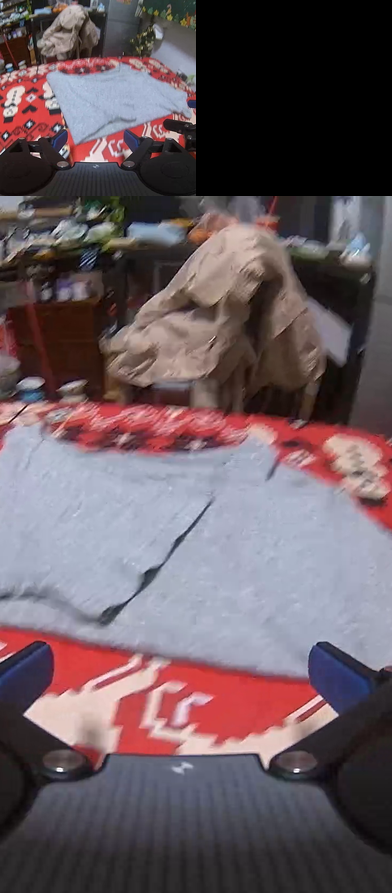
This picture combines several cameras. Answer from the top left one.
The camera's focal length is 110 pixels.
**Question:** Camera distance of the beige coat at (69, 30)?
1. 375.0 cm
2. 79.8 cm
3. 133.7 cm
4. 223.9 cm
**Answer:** 2.

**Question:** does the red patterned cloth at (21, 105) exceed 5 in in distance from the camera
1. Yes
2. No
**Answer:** 1.

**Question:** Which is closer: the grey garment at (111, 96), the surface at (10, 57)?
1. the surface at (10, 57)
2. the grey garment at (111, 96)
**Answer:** 2.

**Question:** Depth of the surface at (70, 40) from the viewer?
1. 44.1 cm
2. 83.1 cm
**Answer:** 2.

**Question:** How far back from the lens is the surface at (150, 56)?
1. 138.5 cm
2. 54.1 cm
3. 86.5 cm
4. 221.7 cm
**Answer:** 1.

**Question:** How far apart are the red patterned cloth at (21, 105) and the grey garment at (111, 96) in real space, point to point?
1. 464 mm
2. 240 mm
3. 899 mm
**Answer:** 2.

